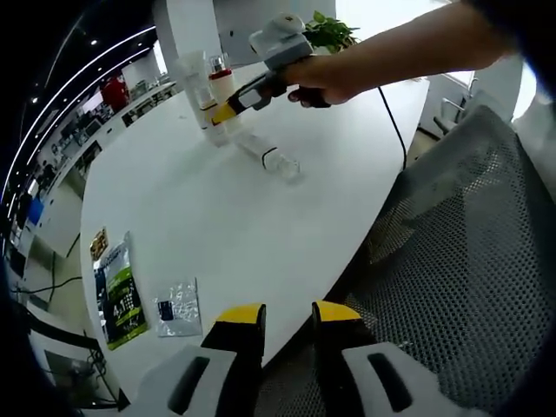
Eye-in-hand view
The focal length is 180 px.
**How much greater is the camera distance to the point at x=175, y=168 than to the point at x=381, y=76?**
Around 143 mm.

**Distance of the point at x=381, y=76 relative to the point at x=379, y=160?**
Around 134 mm.

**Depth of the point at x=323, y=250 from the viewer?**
Around 181 mm.

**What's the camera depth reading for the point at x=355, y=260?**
Around 176 mm.

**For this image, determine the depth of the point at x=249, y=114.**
Around 369 mm.

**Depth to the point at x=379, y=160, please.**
Around 250 mm.

